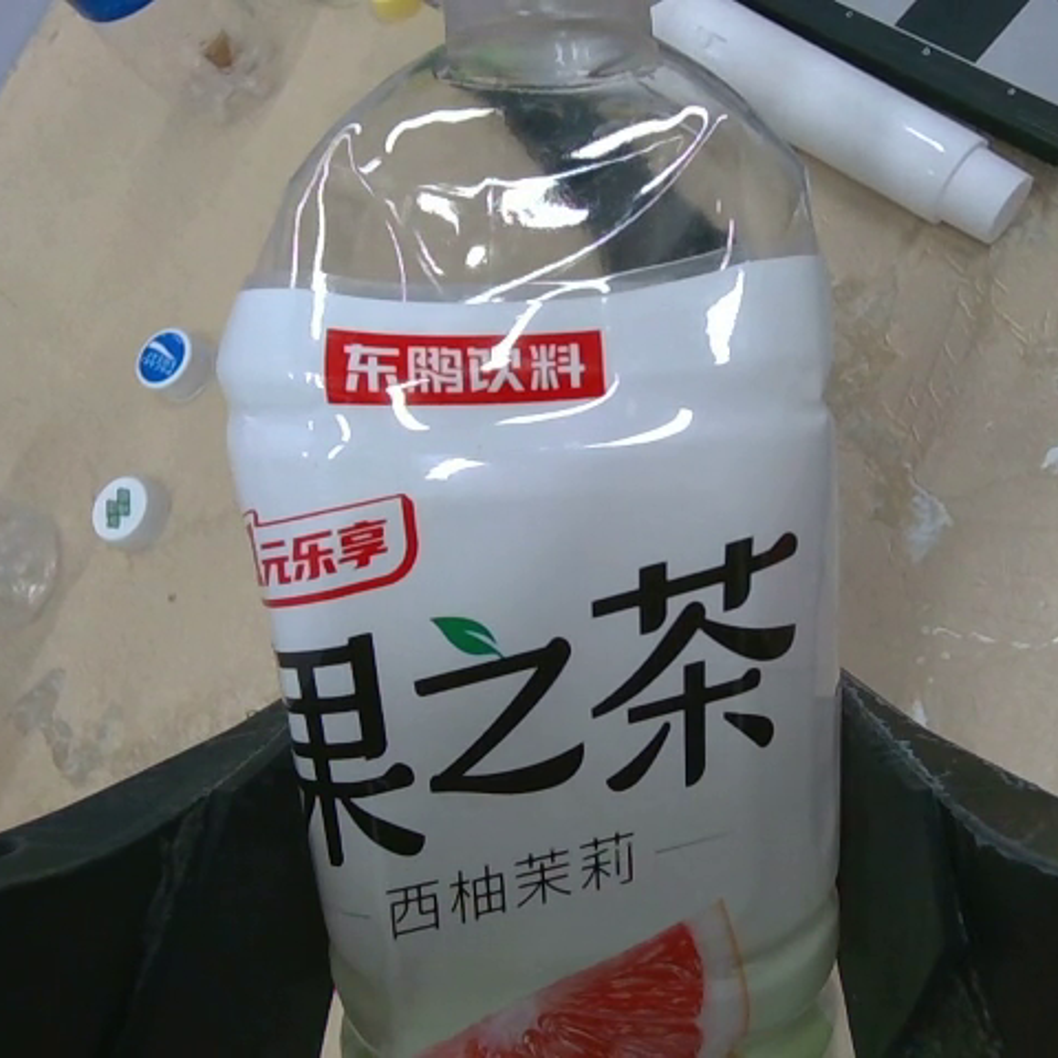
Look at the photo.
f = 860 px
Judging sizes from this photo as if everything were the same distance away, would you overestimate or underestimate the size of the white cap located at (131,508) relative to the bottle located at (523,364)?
Underestimate.

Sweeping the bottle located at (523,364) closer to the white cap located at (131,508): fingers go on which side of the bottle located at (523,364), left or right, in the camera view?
Right.

